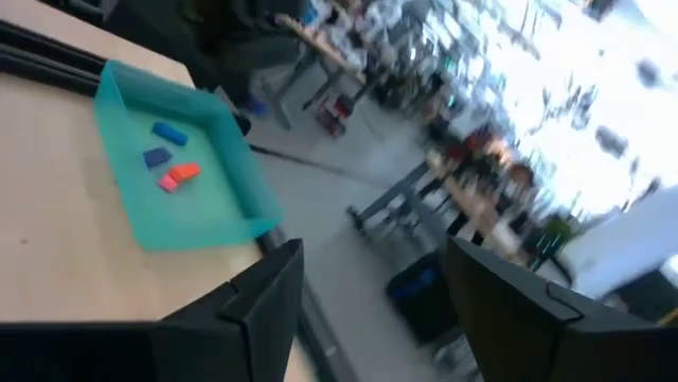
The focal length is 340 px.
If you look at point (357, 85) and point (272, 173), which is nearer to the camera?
point (272, 173)

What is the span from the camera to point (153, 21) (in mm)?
1651

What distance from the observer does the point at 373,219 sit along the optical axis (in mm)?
3078

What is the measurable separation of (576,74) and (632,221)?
1853 mm

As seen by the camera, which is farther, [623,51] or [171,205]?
[623,51]

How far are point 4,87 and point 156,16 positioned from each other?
1.56m

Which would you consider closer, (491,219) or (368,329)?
(368,329)

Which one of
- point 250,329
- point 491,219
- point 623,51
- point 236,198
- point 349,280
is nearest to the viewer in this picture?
point 250,329

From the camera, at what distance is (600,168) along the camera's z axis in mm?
3449

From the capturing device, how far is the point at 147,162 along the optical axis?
1.468 feet

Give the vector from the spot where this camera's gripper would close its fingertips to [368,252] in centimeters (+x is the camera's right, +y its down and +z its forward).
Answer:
(20.0, 45.5, 263.4)

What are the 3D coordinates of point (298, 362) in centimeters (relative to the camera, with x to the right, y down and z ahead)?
(-5.5, 21.2, 42.8)

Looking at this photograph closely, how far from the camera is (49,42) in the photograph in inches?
17.12

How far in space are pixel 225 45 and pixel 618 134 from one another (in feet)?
13.98

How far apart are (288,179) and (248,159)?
205.1 cm

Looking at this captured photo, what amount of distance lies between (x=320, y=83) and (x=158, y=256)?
12.383ft

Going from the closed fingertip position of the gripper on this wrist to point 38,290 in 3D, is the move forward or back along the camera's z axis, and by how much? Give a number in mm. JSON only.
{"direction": "forward", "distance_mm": 171}

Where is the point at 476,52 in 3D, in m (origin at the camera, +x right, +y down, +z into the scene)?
(1.597, -1.662, 4.056)

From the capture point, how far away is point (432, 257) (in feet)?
8.08

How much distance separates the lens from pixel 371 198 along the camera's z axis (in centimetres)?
349.9

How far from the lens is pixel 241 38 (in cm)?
25.9

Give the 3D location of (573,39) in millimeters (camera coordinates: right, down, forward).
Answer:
(2458, -1618, 3602)

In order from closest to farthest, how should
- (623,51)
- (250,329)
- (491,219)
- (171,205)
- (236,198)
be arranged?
(250,329), (171,205), (236,198), (491,219), (623,51)

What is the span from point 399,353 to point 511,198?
1621 millimetres

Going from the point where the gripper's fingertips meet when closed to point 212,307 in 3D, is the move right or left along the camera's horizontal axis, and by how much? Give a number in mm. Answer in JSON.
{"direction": "left", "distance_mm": 34}

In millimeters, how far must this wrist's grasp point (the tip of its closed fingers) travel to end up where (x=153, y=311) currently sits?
318

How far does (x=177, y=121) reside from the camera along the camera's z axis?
557mm
